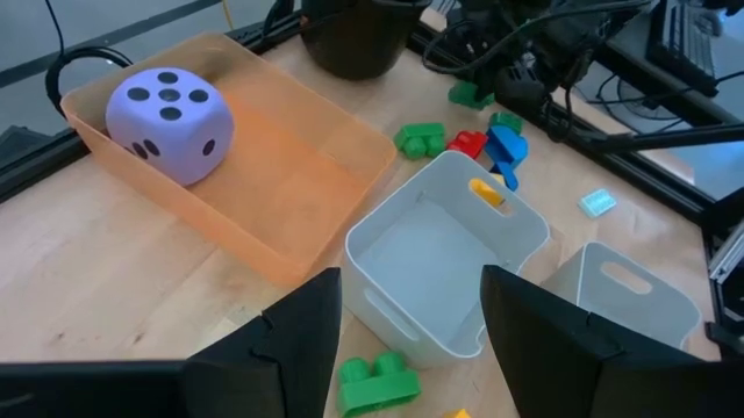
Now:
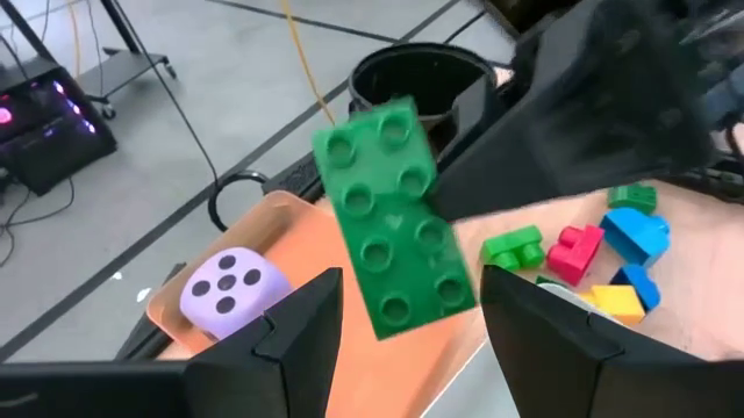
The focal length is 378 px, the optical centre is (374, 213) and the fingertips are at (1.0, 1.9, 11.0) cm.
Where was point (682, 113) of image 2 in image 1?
out of view
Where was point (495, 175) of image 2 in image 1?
out of view
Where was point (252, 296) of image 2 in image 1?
[199, 113]
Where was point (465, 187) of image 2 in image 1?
out of view
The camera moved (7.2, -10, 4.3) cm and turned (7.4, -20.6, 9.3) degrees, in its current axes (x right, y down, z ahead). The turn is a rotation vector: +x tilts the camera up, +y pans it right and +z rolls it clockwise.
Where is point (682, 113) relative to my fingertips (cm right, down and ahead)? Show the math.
In image 1: out of view, so can't triangulate
Depth ~ 10.6 cm
Right of the camera ~ 8.8 cm
Down from the camera ~ -2.8 cm
From the fingertips = (right, down, depth) - fingertips = (8.8, -2.8, 10.6) - (1.0, 1.9, 11.0) = (7.8, -4.7, -0.4) cm
Between the fingers? no
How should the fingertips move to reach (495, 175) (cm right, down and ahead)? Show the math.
In image 1: out of view, so can't triangulate
Depth ~ 10.9 cm
Right of the camera = (x - centre x) * depth / focal length = (495 - 374) * 10.9 / 378 = 3.5 cm
Down from the camera = (y - centre y) * depth / focal length = (175 - 213) * 10.9 / 378 = -1.1 cm
From the fingertips = (right, down, depth) - fingertips = (3.5, -1.1, 10.9) - (1.0, 1.9, 11.0) = (2.5, -3.0, -0.1) cm
Between the fingers? no
